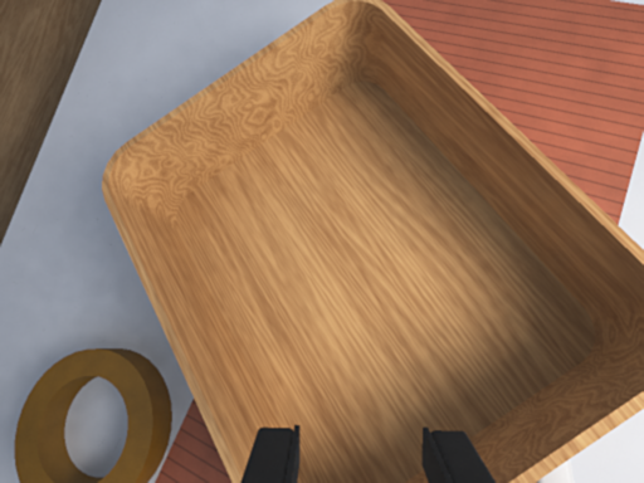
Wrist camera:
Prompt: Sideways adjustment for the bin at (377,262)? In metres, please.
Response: Measured sideways from the fingers, the position of the bin at (377,262) is 0.027 m to the right.

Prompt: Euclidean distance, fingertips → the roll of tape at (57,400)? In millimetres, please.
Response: The straight-line distance between the gripper tips and the roll of tape at (57,400) is 285 mm.

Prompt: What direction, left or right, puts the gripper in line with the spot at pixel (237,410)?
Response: From the hand's current position, the spot at pixel (237,410) is to the left.

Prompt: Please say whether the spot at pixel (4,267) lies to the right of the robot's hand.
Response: No.

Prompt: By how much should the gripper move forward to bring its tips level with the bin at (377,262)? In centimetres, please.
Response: Counting only the direction the gripper points, the bin at (377,262) is ahead of the jaw tips by 16.9 cm.

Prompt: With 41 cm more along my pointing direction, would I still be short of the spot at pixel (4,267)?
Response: No.

